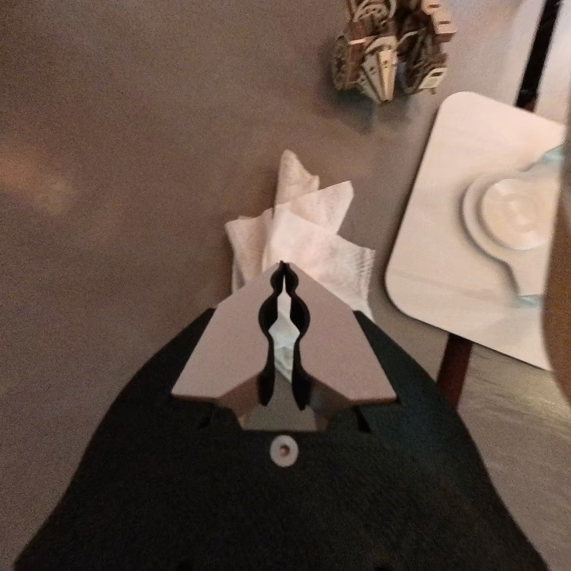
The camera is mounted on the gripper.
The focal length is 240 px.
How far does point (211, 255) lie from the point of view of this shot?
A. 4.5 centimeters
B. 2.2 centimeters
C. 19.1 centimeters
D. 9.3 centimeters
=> C.
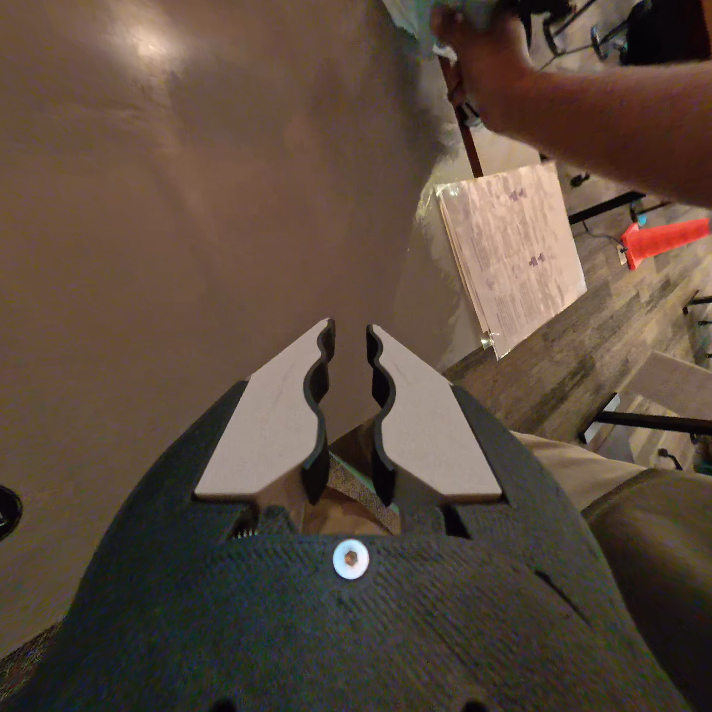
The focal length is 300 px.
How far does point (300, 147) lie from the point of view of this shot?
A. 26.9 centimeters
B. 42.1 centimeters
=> A.
